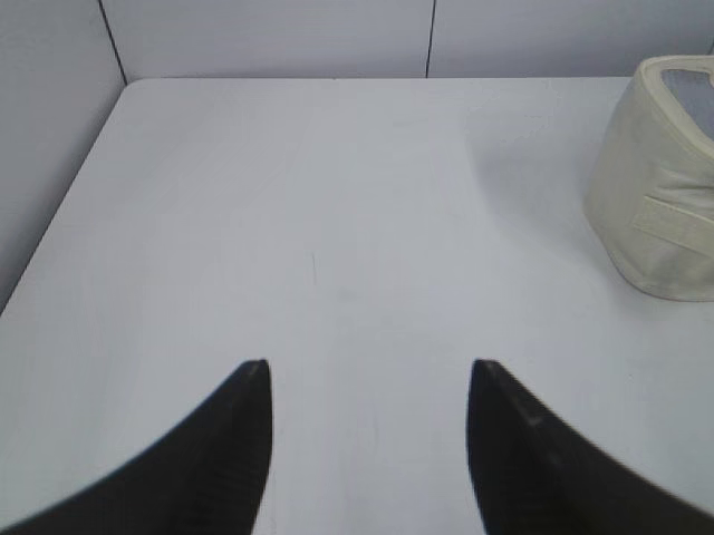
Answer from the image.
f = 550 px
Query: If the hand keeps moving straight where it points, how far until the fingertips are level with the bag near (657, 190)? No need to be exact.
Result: 29 centimetres
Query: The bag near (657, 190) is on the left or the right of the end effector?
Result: Right
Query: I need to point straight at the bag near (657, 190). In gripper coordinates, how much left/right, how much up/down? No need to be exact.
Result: 21 centimetres right / 3 centimetres down
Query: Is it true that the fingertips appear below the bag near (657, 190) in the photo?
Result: Yes
